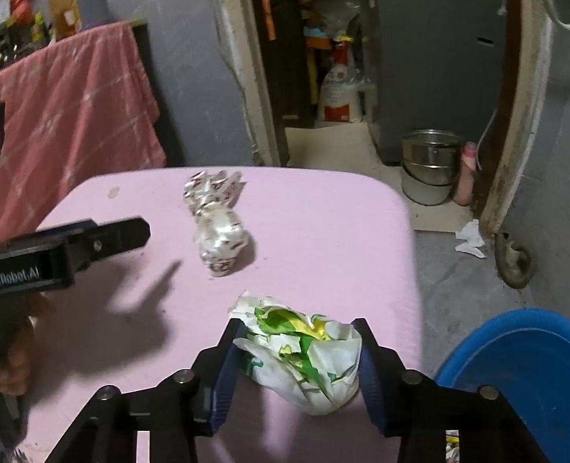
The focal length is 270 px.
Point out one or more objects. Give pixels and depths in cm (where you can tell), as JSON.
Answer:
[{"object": "green-and-white crumpled wrapper", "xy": [303, 356], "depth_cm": 9.9}, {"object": "steel bucket", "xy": [428, 167], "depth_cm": 76.2}, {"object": "blue tub", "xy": [561, 383]}, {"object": "pink table", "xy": [323, 233], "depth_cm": 17.4}]

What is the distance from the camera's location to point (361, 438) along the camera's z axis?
0.08 meters

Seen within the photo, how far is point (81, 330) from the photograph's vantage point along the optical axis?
0.470ft

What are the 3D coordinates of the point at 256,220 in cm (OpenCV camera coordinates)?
(-2.1, -0.8, 19.4)

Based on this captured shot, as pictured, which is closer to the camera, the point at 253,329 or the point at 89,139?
the point at 253,329

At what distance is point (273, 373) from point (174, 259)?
117 mm

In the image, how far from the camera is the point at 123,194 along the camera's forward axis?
26.2 cm

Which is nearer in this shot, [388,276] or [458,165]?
[388,276]

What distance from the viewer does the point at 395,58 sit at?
736 mm

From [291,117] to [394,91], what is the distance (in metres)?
0.71

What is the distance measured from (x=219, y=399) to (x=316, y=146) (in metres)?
1.30

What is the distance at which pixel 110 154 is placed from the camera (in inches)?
17.62

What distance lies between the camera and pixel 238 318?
0.12m

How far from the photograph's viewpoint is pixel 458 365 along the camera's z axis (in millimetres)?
154

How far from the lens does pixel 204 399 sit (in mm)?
67

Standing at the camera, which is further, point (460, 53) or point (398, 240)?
point (460, 53)

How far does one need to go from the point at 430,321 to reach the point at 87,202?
2.424ft

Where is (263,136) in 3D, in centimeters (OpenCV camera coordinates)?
(-5.8, -25.6, 69.3)
